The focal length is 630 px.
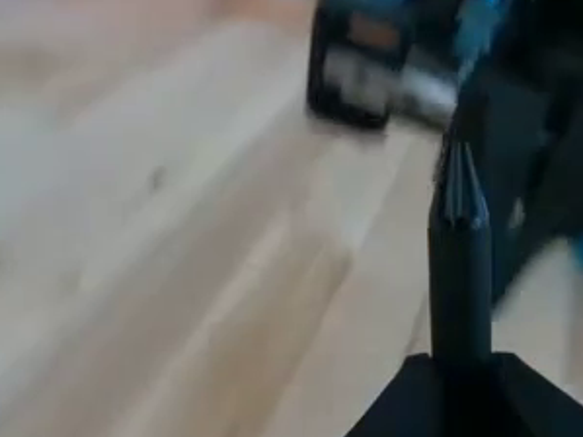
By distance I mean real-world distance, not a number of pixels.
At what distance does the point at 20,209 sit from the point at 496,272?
199 millimetres

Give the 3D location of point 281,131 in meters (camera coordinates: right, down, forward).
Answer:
(-0.004, -0.052, 0.395)

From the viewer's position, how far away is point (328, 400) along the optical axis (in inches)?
10.39

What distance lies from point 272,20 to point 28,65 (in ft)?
0.648

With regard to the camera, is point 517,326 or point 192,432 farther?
point 517,326

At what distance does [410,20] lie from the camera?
222 millimetres

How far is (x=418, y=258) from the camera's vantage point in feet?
1.168

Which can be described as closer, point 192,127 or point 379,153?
point 192,127

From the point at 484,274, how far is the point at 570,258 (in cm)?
36.6

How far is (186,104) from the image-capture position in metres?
0.378

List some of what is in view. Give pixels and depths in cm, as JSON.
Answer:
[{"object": "thin dark pen", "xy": [459, 287], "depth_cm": 9.5}]

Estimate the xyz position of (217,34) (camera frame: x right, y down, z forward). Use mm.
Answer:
(-47, -122, 449)

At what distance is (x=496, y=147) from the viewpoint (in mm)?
197

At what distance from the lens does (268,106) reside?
1.339 ft

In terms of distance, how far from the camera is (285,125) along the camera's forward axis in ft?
1.318

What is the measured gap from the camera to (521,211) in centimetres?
18.9

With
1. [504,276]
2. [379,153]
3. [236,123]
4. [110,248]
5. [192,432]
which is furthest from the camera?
[379,153]

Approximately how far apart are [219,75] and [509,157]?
0.253 metres
